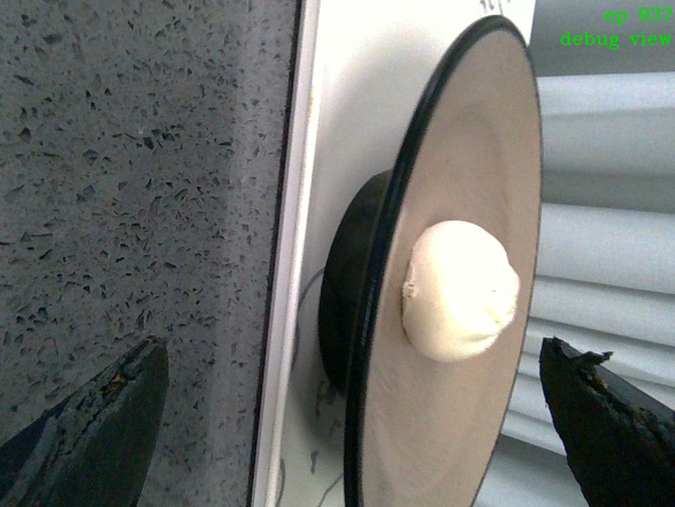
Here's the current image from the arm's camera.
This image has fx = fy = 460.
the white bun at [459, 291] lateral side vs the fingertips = Right.
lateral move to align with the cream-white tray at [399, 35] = Right 0.03 metres.
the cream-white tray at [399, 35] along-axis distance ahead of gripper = 0.15 metres.
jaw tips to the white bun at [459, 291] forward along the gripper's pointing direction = 0.06 metres.
